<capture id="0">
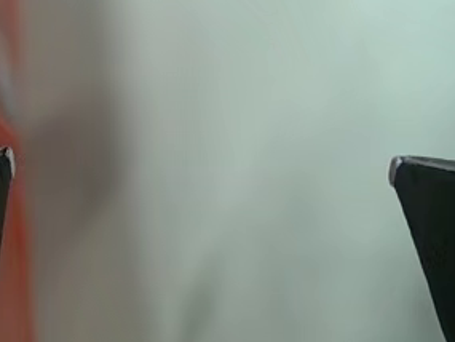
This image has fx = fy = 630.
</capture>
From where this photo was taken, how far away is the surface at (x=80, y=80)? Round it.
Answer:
8 inches
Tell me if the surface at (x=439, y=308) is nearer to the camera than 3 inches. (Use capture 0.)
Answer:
Nope
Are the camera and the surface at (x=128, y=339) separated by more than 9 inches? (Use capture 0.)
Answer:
Nope
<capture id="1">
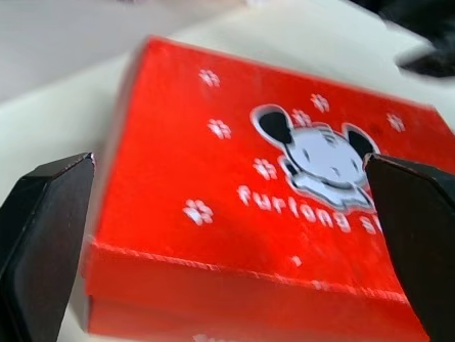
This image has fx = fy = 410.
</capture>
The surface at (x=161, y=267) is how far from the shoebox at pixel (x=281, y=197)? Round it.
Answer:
2 inches
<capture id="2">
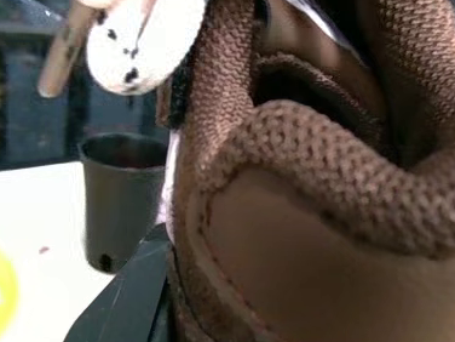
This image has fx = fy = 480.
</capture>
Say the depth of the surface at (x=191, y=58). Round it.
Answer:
3 inches
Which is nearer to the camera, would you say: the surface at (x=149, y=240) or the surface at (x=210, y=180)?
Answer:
The surface at (x=210, y=180)
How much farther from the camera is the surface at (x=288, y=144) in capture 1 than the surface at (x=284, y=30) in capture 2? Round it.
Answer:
5 inches
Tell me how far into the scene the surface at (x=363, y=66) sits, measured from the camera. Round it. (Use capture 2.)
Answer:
3 inches
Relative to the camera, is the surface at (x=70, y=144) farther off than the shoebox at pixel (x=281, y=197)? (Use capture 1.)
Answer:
Yep
